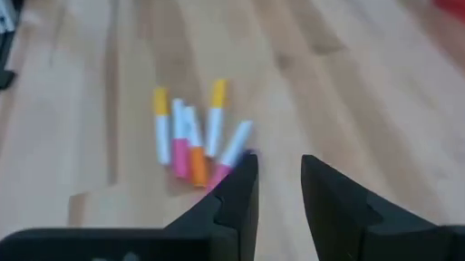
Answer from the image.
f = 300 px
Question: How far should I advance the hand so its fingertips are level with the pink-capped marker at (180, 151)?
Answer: Roughly 14.1 cm.

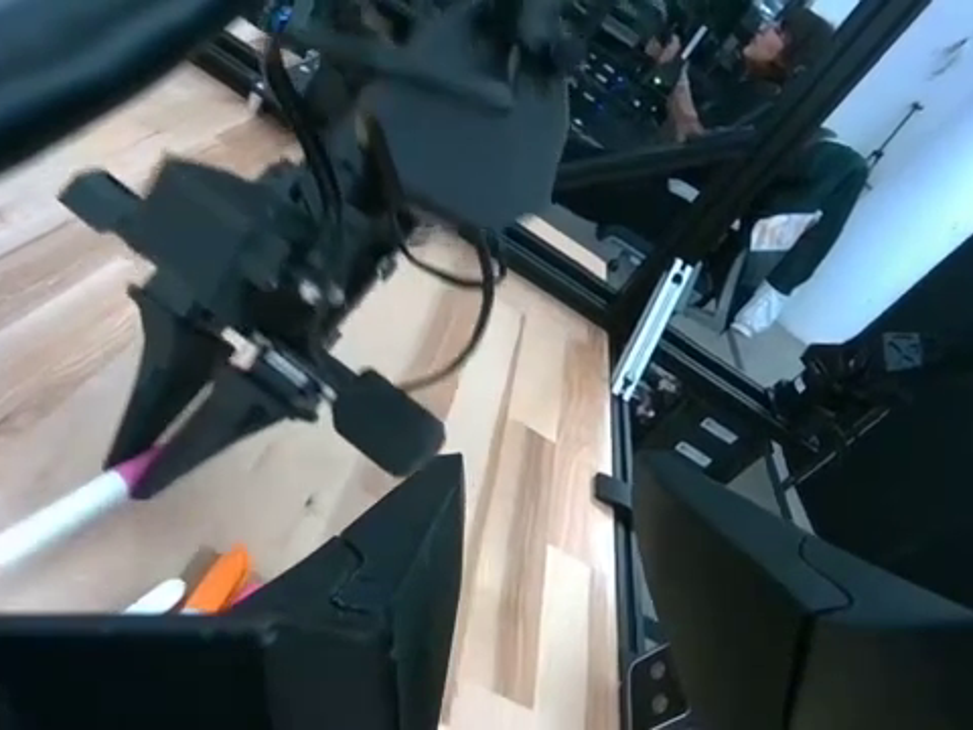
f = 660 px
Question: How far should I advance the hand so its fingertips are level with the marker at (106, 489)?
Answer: Roughly 13.5 cm.

